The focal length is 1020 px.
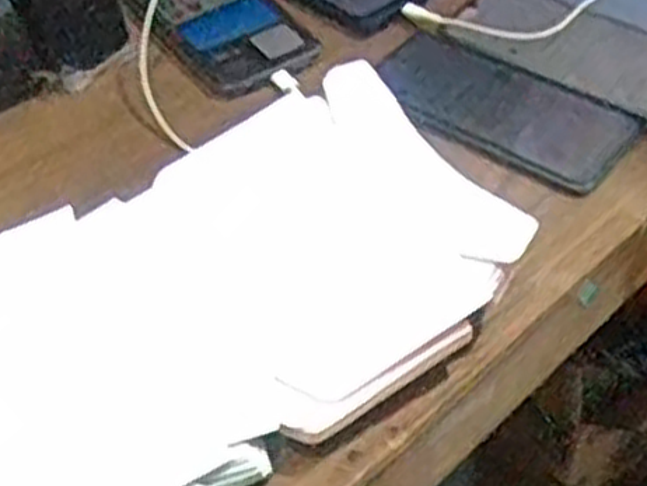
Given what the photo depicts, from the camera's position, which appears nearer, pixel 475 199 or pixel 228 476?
pixel 228 476

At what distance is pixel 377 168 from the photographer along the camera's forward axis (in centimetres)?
52.6

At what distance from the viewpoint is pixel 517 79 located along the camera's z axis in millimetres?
621

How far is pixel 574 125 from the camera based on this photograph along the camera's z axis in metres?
0.59

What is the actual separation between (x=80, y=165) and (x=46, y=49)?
8.0 cm

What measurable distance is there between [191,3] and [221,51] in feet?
0.18

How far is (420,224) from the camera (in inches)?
19.75

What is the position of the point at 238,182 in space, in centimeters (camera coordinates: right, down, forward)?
(-4.4, -3.1, 53.6)

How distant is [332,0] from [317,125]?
0.19 metres

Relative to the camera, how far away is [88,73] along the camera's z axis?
0.65 meters

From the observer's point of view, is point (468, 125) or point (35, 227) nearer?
point (35, 227)

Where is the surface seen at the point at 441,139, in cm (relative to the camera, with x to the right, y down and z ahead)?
(6.9, -6.0, 58.9)

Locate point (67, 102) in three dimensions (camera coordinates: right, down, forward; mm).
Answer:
(-156, -86, 634)

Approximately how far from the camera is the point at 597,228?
55.0 centimetres

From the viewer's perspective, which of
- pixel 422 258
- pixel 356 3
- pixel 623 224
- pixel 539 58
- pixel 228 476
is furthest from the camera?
pixel 356 3

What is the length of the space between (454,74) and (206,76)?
15.6 centimetres

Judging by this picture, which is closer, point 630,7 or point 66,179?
point 66,179

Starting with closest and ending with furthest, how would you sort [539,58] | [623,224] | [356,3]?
[623,224], [539,58], [356,3]

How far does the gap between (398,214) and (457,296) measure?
5.9cm

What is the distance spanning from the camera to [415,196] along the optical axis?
511 millimetres

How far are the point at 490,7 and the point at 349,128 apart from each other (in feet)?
0.64

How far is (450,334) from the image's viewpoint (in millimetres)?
462

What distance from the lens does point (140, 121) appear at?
62.4 centimetres
